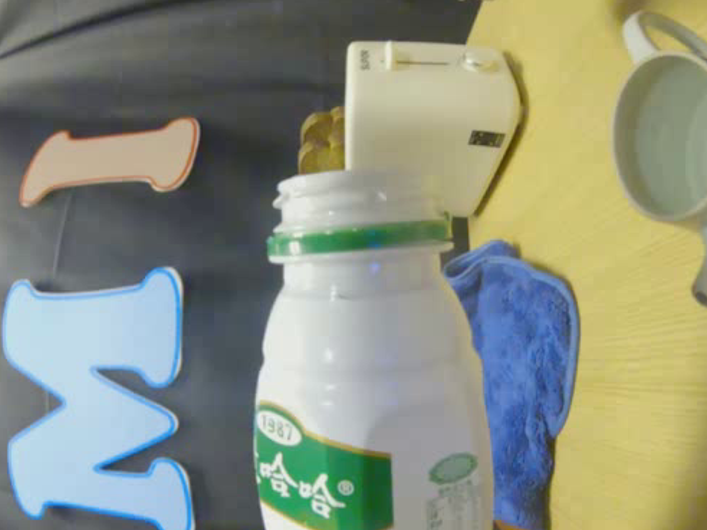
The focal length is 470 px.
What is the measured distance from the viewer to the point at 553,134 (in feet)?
1.119

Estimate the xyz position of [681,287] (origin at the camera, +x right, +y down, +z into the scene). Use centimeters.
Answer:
(16.2, 0.6, 18.7)

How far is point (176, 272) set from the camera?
56.0 centimetres

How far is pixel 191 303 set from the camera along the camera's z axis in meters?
0.550

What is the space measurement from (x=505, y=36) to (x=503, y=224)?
25.6 centimetres

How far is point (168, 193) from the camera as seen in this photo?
0.600 metres

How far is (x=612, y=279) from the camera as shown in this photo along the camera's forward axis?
0.255 m

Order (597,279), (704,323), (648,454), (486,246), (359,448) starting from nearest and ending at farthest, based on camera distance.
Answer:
(359,448) → (704,323) → (648,454) → (597,279) → (486,246)

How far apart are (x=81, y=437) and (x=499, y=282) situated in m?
0.553

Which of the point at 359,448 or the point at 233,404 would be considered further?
the point at 233,404

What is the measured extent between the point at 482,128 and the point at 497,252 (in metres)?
0.131

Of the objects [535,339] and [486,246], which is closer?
[535,339]

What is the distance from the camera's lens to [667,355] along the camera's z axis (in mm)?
192

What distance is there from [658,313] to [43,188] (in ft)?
2.598

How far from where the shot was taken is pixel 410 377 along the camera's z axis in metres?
0.081

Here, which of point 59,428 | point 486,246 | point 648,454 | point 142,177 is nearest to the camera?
point 648,454

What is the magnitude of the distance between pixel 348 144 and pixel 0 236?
1.944 feet

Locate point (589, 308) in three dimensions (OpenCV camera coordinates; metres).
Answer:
(0.160, 0.029, 0.282)

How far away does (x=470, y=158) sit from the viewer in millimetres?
433

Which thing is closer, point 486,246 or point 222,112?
point 486,246

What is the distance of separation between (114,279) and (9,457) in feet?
1.148

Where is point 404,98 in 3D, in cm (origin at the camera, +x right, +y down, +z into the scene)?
(4.2, -16.7, 37.8)

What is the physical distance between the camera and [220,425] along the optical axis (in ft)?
1.655
